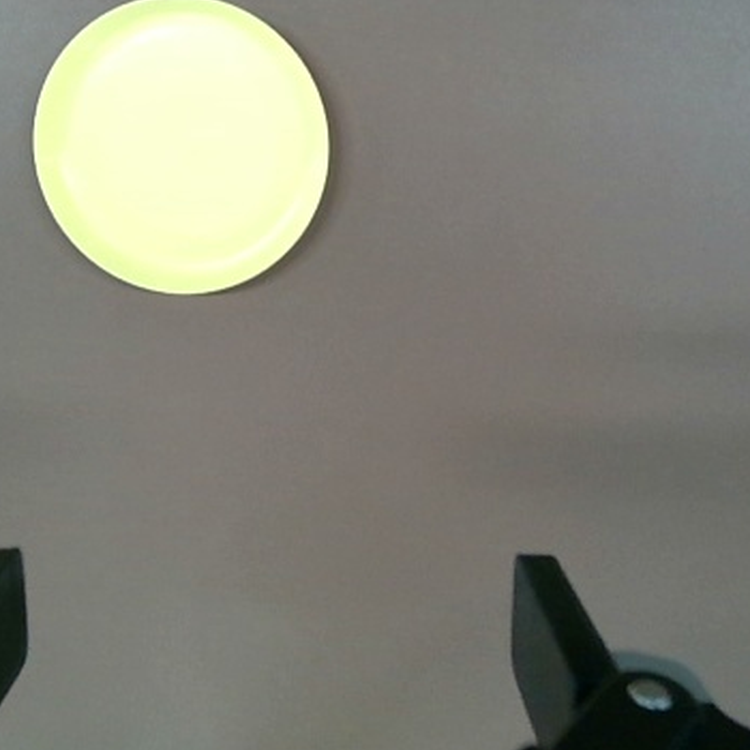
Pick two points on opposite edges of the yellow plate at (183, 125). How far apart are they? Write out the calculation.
Physical size ~ 18.5 cm
Edges: (35, 144), (328, 144)
Size in the image = 328 - 35 = 293 px
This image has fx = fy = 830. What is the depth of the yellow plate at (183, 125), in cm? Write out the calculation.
Distance from the camera = focal length * physical size / size in the image = 830 * 18.5 / 293 = 52.4 cm
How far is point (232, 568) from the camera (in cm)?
58.4
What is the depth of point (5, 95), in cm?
53.1
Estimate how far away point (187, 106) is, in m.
0.52
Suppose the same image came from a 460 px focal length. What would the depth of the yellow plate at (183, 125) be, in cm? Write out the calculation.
Distance from the camera = focal length * physical size / size in the image = 460 * 18.5 / 293 = 29.0 cm
